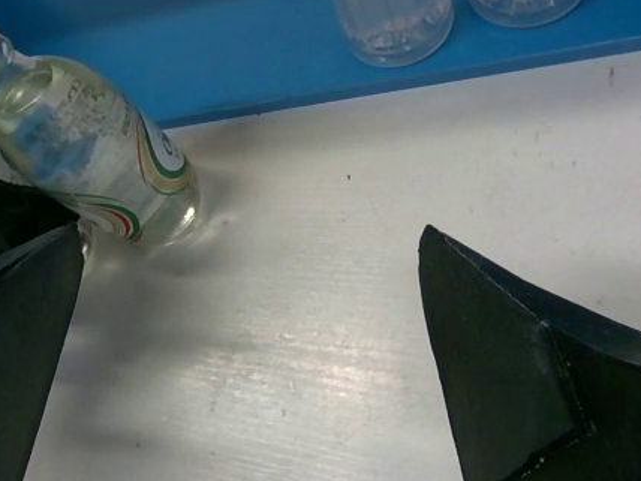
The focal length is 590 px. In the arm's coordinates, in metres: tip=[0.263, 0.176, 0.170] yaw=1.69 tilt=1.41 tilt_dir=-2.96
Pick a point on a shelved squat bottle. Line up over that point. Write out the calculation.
Shelved squat bottle: at (65, 128)
Going straight down, the gripper lands at: (393, 367)
Offset right in the picture ≈ -0.113 m
Offset up in the picture ≈ 0.090 m
Picture right, in the arm's axes = (cos(yaw), sin(yaw)) = (cos(1.69), sin(1.69)) = (-0.119, 0.993)
Picture up, in the arm's axes = (-sin(yaw), cos(yaw)) = (-0.993, -0.119)
Move = offset right × picture right + offset up × picture up = -0.113 × (-0.119, 0.993) + 0.090 × (-0.993, -0.119) = (-0.076, -0.123) m
Goal = tip + move = (0.263, 0.176) + (-0.076, -0.123) = (0.187, 0.053) m
Length of the move = √((-0.076)² + (-0.123)²) = 0.145 m
Already lined up (within 0.02 m)? 0.145 ≥ 0.02, so no
